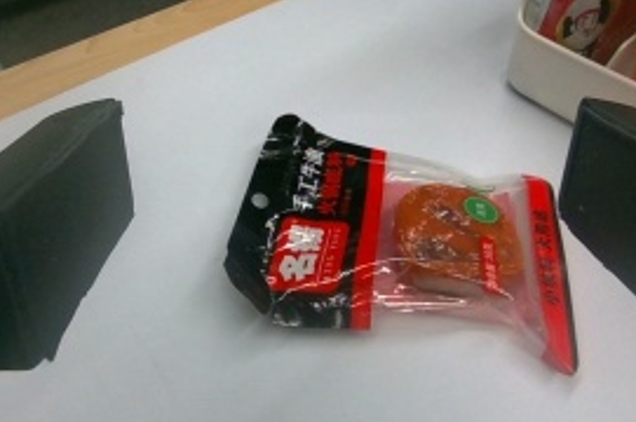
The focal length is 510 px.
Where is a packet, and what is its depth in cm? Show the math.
Location: (371, 235)
Edges: (241, 212), (564, 267)
Size in the image = √((564 - 241)² + (267 - 212)²) = 328 px
Physical size ≈ 15.2 cm
Distance = focal length · physical size / size in the image = 510 · 15.2 / 328 = 23.6 cm
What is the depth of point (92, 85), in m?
0.326
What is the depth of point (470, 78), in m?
0.354
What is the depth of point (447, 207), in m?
0.244
